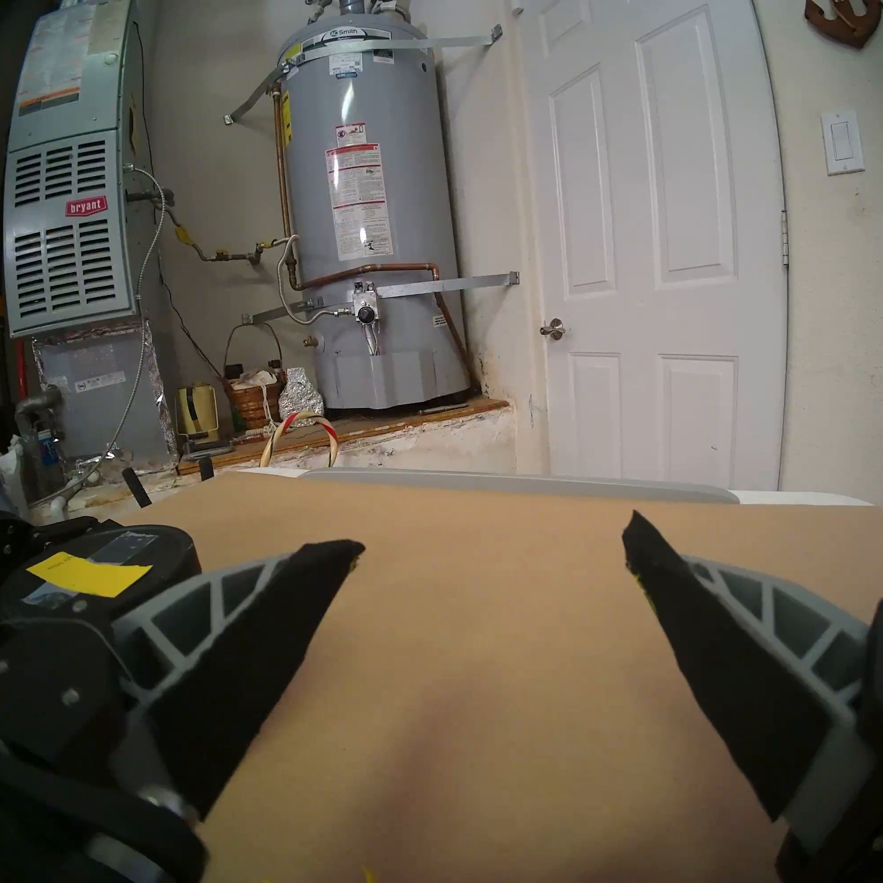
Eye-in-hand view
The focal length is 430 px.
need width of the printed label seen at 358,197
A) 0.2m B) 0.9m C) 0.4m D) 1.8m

A

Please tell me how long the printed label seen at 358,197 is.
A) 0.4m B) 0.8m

A

